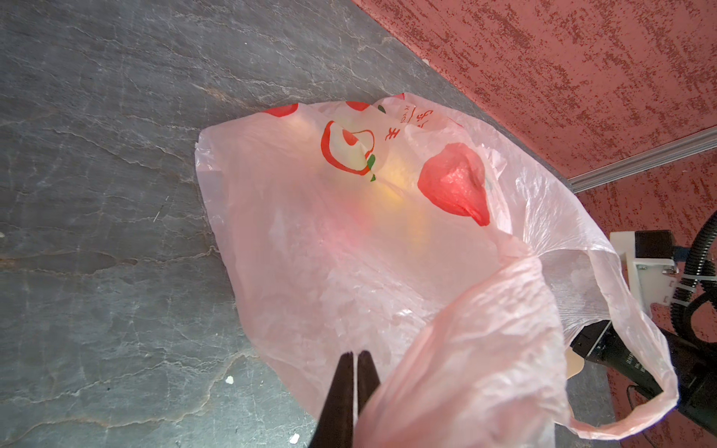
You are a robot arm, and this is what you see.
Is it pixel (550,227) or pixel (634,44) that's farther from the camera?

pixel (634,44)

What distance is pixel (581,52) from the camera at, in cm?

48.0

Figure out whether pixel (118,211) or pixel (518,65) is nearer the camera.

pixel (118,211)

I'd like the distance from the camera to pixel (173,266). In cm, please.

22.2

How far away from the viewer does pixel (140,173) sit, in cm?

22.7

